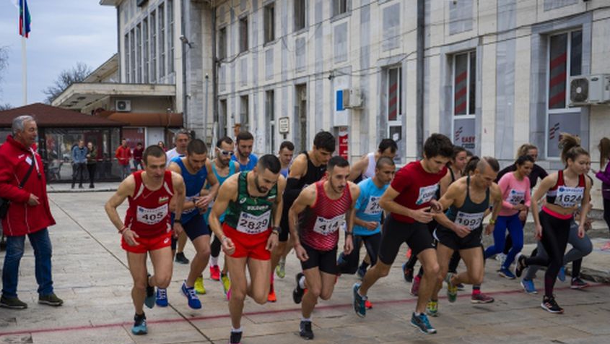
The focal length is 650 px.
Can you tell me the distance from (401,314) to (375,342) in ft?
3.80

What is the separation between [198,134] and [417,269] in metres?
29.1

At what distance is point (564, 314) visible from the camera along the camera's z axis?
715 cm

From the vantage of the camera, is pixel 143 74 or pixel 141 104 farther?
pixel 143 74

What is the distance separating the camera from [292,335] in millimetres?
6155

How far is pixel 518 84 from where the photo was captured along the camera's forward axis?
15125mm

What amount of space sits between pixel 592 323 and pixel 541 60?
30.2ft

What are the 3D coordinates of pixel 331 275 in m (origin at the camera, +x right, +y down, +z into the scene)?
(0.25, 0.98, 6.20)

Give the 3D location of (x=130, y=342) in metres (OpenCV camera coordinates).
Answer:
(-1.56, 1.53, 5.80)

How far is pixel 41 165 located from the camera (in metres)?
7.15

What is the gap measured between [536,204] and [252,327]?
11.5 feet

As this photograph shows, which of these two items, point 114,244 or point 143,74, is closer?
point 114,244

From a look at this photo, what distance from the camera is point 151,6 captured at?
44160 mm

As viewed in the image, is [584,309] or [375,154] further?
[375,154]

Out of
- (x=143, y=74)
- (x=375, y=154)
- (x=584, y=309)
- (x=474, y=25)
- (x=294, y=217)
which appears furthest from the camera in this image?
(x=143, y=74)

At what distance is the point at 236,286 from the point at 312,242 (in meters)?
0.89

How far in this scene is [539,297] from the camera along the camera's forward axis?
794cm

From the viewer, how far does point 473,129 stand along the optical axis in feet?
55.2

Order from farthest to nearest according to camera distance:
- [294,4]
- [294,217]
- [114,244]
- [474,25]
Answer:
[294,4] > [474,25] > [114,244] > [294,217]

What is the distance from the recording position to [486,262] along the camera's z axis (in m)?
10.3

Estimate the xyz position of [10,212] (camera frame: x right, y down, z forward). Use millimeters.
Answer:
(-3105, 423, 6790)

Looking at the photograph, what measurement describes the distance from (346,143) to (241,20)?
39.9ft

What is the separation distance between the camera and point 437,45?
1765 centimetres
